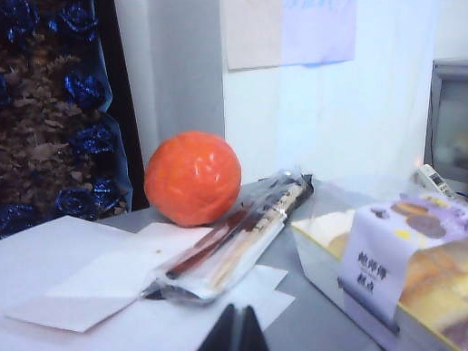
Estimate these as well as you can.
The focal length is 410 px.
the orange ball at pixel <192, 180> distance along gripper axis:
0.191 meters.
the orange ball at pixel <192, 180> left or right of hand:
Left.
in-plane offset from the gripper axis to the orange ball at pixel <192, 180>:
0.057 meters to the left, 0.091 meters down.
